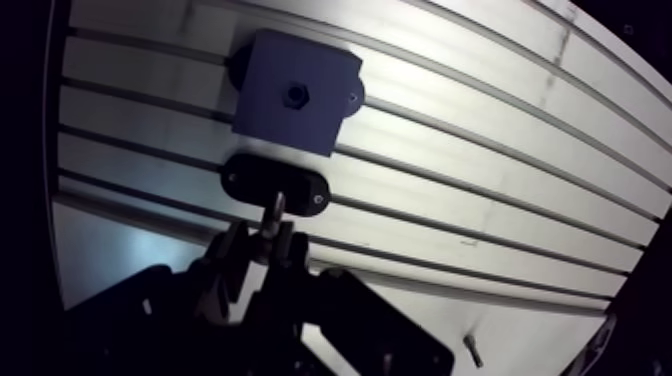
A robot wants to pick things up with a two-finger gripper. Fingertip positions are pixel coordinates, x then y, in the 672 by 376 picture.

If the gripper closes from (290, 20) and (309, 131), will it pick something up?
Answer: No

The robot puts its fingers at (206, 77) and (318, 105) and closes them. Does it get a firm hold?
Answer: No

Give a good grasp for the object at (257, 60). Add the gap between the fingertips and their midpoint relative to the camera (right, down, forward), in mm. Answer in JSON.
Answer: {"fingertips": [[239, 72], [352, 104]], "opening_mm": 90, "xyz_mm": [-27, -84, 282]}

